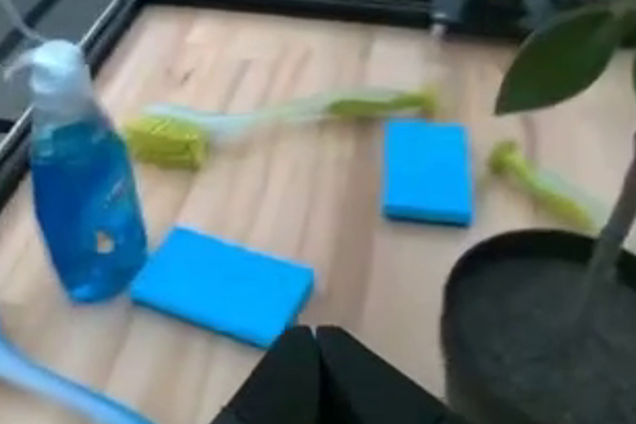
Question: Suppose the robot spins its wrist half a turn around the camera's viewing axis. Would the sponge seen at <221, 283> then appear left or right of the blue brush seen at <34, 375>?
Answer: left

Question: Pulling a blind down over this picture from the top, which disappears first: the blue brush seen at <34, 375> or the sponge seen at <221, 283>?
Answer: the sponge

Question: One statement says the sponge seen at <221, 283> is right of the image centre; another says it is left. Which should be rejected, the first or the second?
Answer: the first

